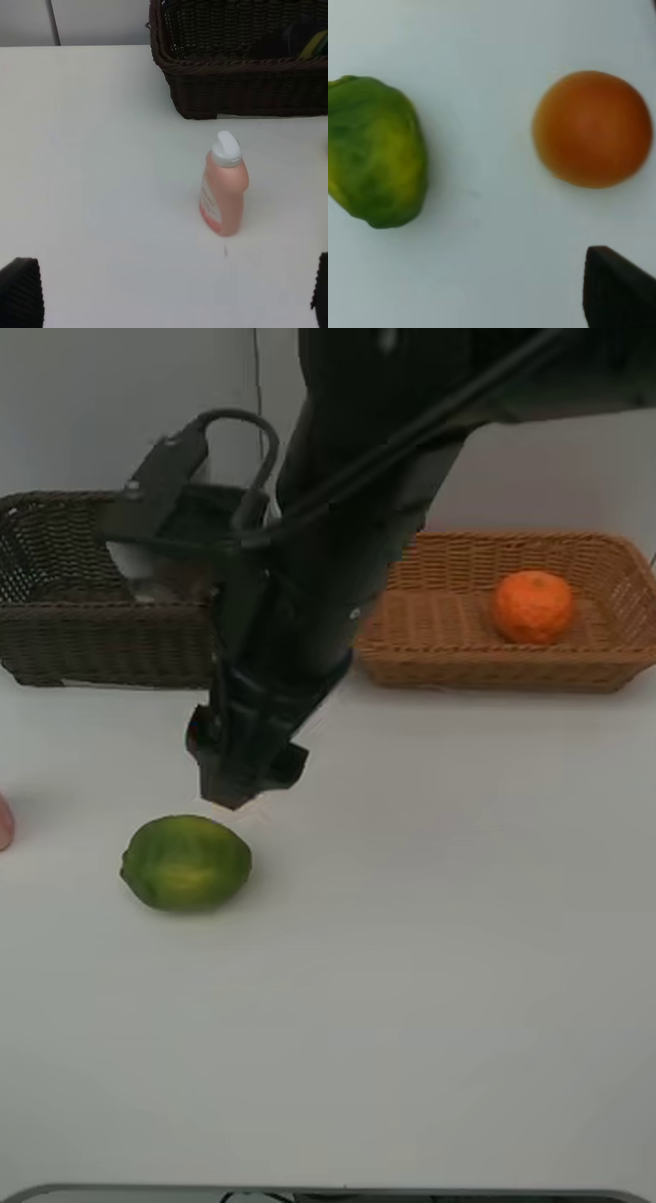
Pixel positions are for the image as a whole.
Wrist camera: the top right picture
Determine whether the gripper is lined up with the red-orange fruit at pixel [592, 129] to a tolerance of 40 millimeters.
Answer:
No.
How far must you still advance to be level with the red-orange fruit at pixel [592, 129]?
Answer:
About 4.3 inches.
